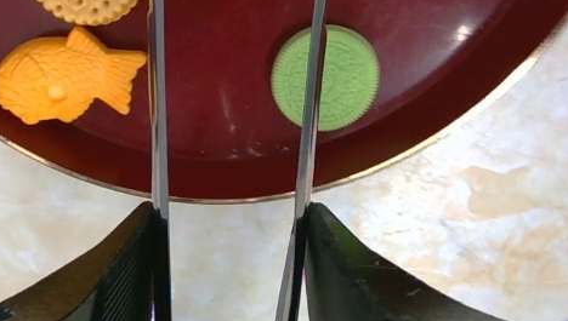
**Question:** Tell me if the spot at (64, 222) is beyond 10 centimetres from the camera. True or false?
**Answer:** True

**Question:** For this image, determine the depth of the spot at (285, 211). Report lengths in centimeters. Digits only.
**Answer:** 25.9

**Question:** Between the spot at (287, 109) and the spot at (125, 242), what's the distance (centimeters)? Digits only.
**Answer:** 12.8

**Question:** Looking at this photo, what's the depth of the spot at (125, 242) (centimeters)? Digits only.
**Answer:** 10.8

**Question:** Would you say the spot at (287, 109) sits under 50 centimetres away from the camera? True or false?
**Answer:** True

**Question:** How far is it from the spot at (285, 211) over to the spot at (5, 273) (centimeters)? Digits only.
**Answer:** 15.3

**Question:** depth of the spot at (312, 82)
Report lengths in centimeters. Digits only.
**Answer:** 21.8

**Question:** Give the depth of the spot at (276, 131) relative to the camera. Report lengths in centimeters. Digits only.
**Answer:** 23.6

